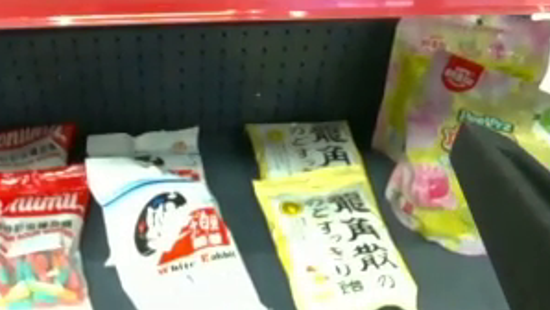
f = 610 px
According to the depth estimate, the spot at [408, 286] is 61.4 centimetres from the camera.
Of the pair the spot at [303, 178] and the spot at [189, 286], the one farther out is the spot at [303, 178].
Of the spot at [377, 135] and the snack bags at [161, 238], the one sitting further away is the spot at [377, 135].
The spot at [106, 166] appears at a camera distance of 59.3 centimetres.
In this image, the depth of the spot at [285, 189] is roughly 67.2 centimetres.
